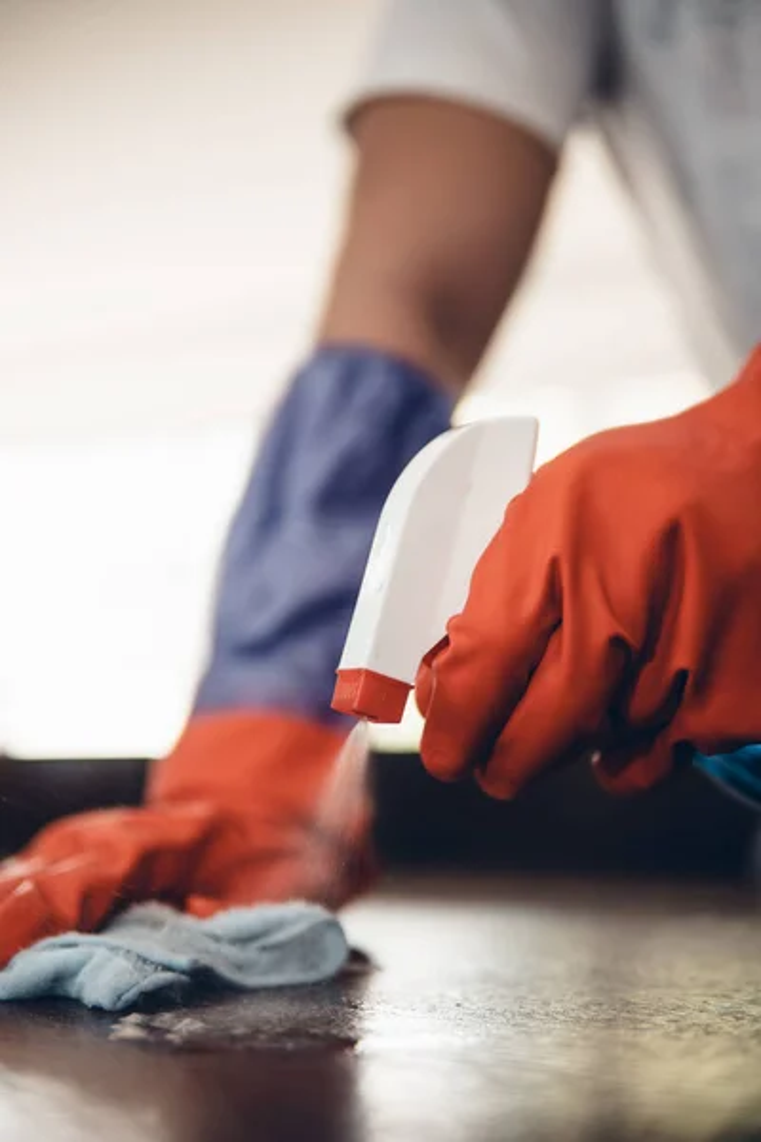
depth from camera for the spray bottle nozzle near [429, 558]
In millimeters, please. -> 565 mm
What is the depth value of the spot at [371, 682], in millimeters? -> 544 mm
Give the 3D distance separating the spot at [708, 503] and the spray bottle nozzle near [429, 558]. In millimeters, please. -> 91 mm
